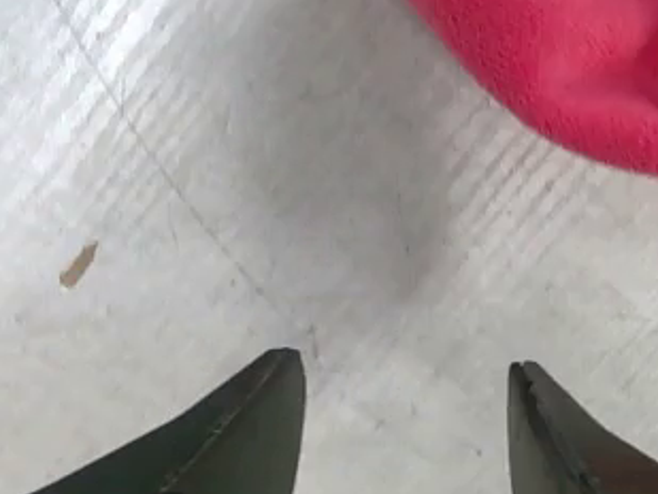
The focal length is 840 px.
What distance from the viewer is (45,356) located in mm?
194

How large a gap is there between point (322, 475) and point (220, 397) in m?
0.093

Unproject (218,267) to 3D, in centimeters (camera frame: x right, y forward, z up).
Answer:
(-2.4, 18.7, -0.5)

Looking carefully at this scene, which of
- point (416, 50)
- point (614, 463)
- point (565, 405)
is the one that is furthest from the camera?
point (416, 50)

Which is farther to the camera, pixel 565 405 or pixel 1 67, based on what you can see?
pixel 1 67

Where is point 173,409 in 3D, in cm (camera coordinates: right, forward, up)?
(-3.6, 20.0, -3.8)

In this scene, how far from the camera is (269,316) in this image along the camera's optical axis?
19.1 cm

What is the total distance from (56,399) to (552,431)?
0.132m

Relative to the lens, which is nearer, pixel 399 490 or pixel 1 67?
pixel 1 67

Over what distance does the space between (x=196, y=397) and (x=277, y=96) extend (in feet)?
0.239

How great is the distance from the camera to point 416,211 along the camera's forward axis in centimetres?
18.3

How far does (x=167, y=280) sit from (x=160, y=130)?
33 millimetres

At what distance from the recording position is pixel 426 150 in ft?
0.583

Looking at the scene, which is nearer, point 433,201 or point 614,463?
point 614,463

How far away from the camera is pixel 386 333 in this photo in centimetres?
19.3

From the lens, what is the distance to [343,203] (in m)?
0.182

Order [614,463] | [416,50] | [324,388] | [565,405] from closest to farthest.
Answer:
[614,463]
[565,405]
[416,50]
[324,388]

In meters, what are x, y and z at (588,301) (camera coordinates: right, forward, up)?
(0.061, 0.191, -0.013)

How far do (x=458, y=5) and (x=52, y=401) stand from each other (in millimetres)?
127

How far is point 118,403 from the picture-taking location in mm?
199

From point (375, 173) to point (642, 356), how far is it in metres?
0.080

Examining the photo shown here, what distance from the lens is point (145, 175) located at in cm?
18.0

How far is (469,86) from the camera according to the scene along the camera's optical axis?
6.81 inches
